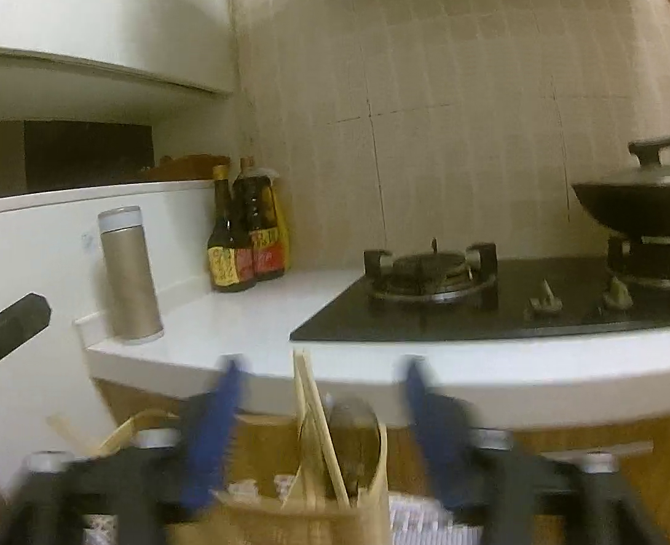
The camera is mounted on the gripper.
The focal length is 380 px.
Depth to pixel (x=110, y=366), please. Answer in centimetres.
48.4cm
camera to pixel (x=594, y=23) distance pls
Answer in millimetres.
603mm
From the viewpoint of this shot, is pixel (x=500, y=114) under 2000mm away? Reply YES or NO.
YES
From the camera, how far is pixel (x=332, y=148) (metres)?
0.910m
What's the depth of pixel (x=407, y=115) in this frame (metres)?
0.830m
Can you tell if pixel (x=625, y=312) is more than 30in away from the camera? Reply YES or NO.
NO
